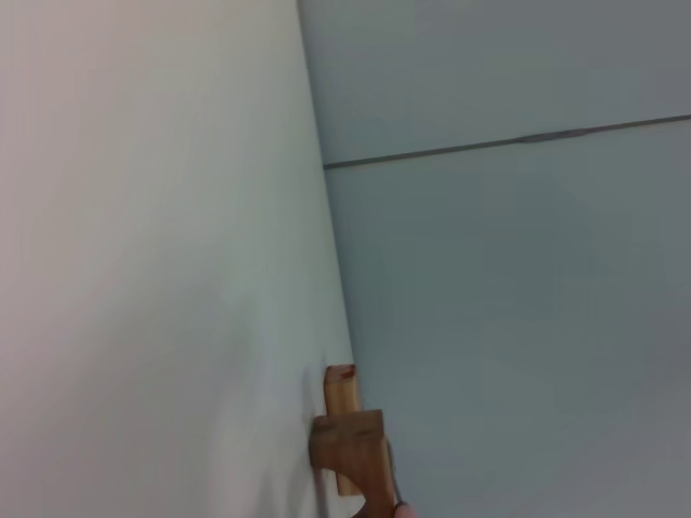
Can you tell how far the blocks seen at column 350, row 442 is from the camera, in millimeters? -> 254 mm
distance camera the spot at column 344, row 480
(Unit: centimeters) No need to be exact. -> 33 cm
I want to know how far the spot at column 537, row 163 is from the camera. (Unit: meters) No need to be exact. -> 0.53 m
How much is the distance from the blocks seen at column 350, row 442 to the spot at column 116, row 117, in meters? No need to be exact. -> 0.18 m
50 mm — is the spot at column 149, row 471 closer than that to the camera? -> no
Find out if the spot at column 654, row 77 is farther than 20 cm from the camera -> yes
